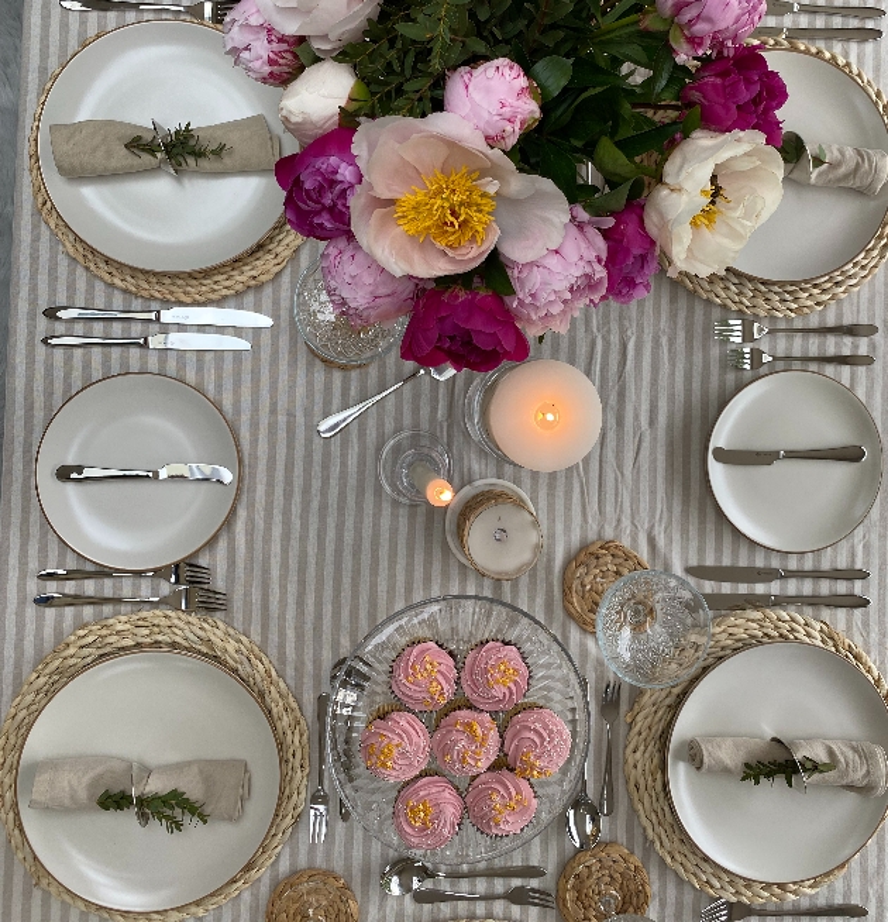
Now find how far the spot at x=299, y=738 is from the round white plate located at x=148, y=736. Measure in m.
Roughly 0.15 meters in a straight line.
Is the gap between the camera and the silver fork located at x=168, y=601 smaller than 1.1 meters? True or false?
false
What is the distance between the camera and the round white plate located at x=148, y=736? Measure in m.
I'd say 1.34 meters.
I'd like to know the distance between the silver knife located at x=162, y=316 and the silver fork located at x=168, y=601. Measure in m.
I get 0.29 meters.
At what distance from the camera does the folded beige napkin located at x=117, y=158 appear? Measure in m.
Close to 1.32 meters.
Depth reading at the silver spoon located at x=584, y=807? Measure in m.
I'd say 1.37 meters.
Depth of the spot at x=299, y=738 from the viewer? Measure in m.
Estimated at 1.35 meters.
